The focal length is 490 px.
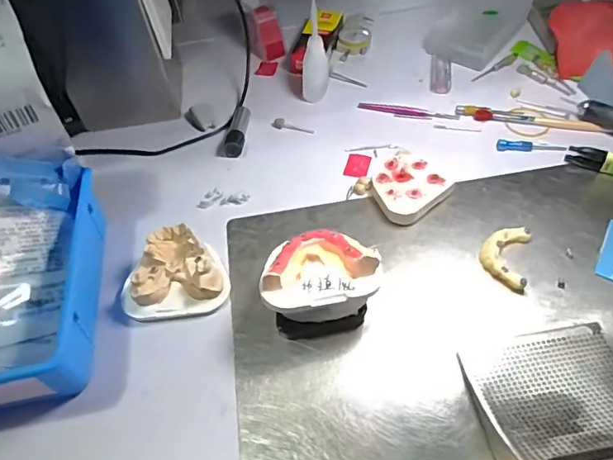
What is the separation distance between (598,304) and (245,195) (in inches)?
11.23

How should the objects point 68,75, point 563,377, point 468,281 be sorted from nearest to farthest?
point 563,377 < point 468,281 < point 68,75

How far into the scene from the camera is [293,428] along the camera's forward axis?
1.017 ft

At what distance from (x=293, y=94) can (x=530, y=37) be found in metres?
0.269

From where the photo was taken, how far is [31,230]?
1.121ft

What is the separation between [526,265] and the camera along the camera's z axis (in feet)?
1.209

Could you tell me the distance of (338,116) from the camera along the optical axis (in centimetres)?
48.5

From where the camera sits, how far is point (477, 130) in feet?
1.511

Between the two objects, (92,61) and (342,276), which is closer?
(342,276)

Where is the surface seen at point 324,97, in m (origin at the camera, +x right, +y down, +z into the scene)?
(0.018, -0.137, 0.502)

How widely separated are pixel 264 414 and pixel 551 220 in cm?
26.6

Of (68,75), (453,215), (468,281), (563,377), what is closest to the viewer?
(563,377)

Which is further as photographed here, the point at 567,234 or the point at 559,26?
the point at 559,26

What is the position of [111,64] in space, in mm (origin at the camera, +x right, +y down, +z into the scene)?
(-202, -172, 502)

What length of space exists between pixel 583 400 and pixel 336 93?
349 millimetres

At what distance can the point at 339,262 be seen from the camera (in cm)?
33.7

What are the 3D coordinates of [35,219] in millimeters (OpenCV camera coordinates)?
(-191, -8, 344)

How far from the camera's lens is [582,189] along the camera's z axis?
410 mm

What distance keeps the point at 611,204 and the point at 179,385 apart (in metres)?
0.369

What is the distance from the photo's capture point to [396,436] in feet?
0.993

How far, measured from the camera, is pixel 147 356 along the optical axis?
0.349 m

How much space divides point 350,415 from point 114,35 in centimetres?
42.5

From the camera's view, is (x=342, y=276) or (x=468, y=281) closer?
(x=342, y=276)
